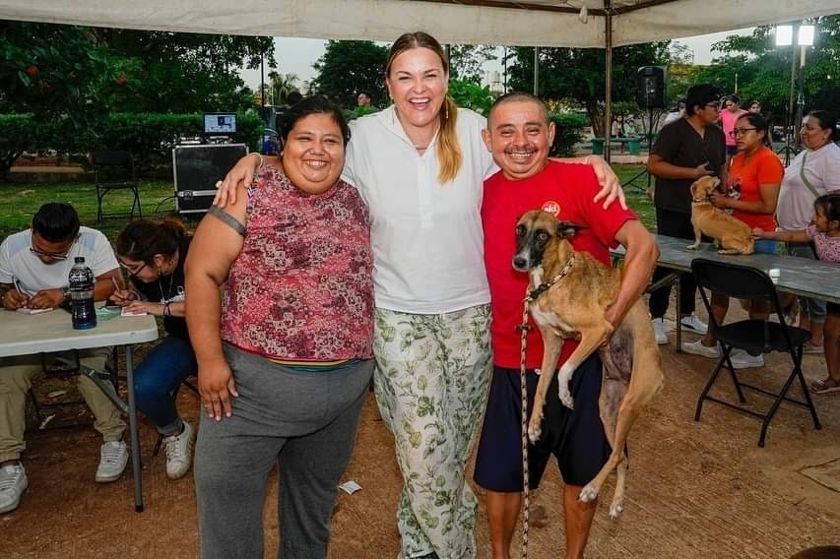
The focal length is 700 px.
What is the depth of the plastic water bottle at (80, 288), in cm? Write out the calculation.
Opposite edges: (79, 256), (83, 330)
Physical size ≈ 36.2 cm
Size in pixels = √((83 − 79)² + (330 − 256)²) = 74 px
Distance from the camera = focal length × physical size / size in pixels = 700 × 36.2 / 74 = 342.4 cm
